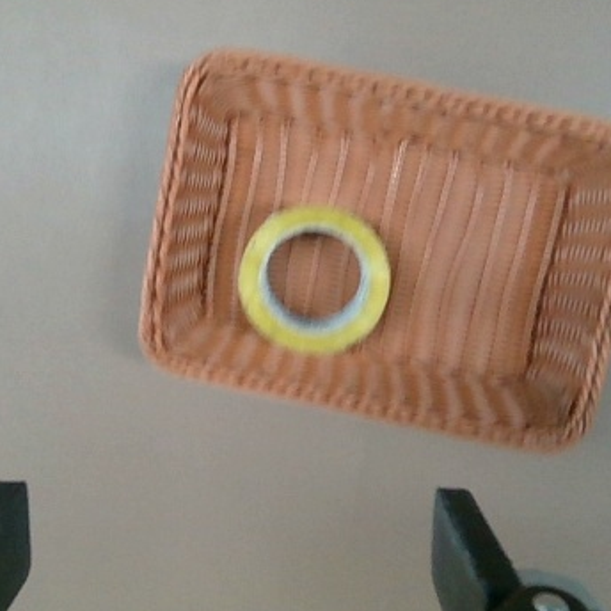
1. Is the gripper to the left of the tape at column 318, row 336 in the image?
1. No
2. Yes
2
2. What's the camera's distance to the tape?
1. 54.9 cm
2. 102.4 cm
1
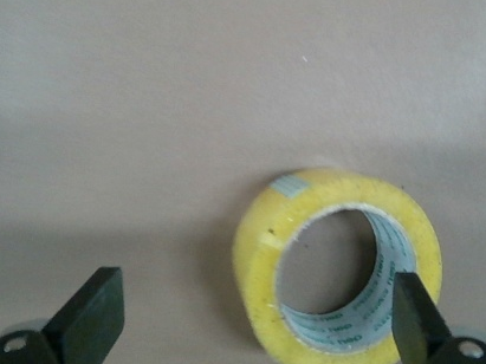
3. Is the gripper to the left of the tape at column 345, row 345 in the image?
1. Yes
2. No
1
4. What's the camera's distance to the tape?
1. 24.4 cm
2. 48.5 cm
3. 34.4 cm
1
